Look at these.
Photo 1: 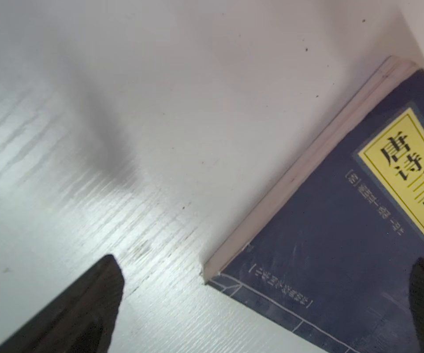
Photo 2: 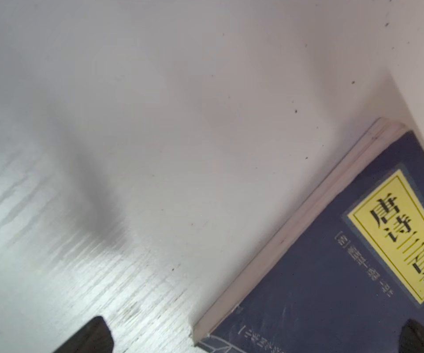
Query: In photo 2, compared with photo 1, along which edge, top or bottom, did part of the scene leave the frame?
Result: Bottom.
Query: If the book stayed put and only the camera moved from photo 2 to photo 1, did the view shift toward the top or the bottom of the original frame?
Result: The bottom.
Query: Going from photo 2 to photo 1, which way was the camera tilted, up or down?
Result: Down.
